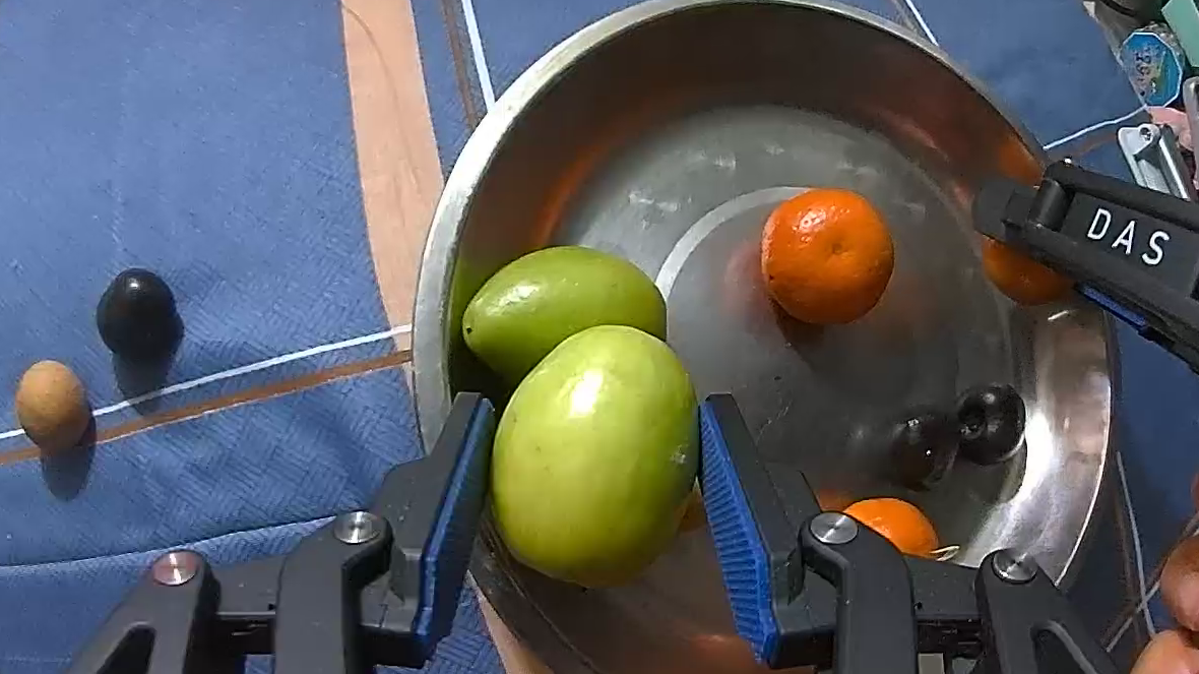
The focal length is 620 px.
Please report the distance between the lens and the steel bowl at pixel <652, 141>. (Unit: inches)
7.7
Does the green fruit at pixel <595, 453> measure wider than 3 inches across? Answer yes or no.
no
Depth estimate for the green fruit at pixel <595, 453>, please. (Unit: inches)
3.9
